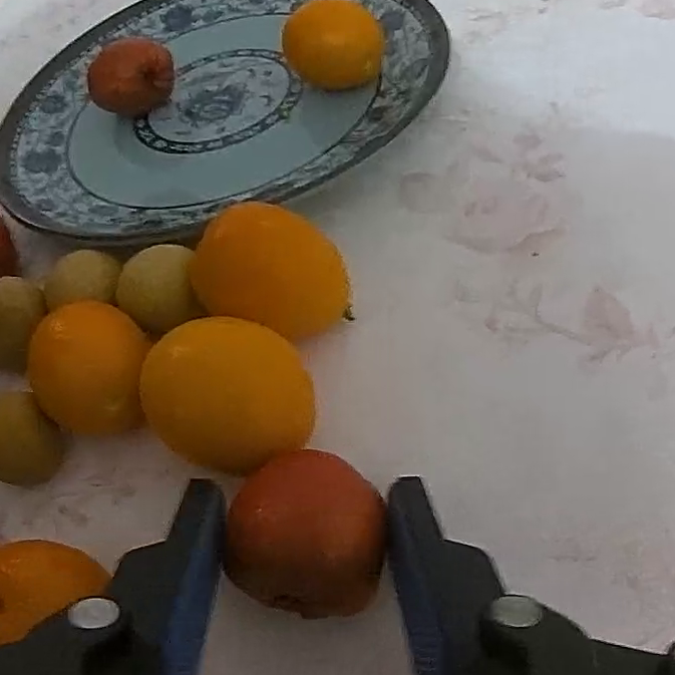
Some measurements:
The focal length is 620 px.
With one ping from a sonar on the camera, would it pick up the echo off the orange seen at (333, 43) before the one off the red apple?
[A] no
[B] yes
Answer: A
On which side should I place a label so it sits over the blue-patterned plate seen at (27, 187), left or right?
[A] left
[B] right
Answer: A
Relative to the orange seen at (333, 43), does the red apple belong to the foreground or the background of the shot?
[A] the background
[B] the foreground
Answer: B
If the robot collected items in top-down order as shown in the photo, which of the red apple or the orange seen at (333, 43) would be collected later?
[A] the red apple
[B] the orange
Answer: A
If y coordinates were measured upward from the bottom edge of the photo, which of the red apple or the orange seen at (333, 43) would have the smaller y?
[A] the orange
[B] the red apple
Answer: B
